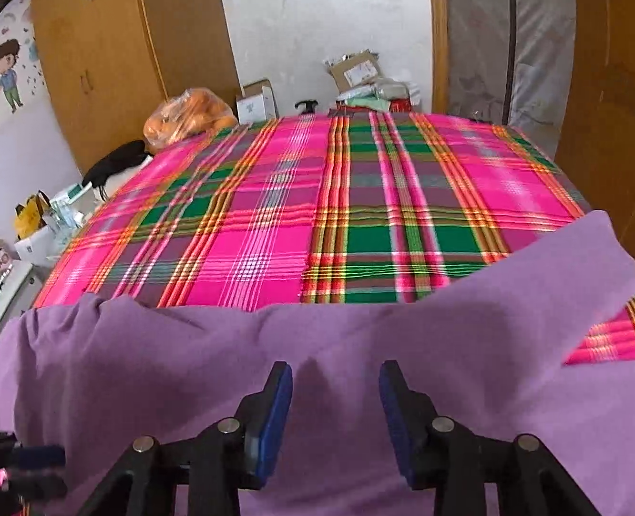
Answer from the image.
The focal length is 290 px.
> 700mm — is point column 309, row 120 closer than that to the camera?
yes
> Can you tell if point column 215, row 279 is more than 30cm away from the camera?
no
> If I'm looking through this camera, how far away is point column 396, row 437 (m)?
0.074
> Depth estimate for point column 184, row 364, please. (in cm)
13.7
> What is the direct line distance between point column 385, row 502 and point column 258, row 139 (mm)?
510
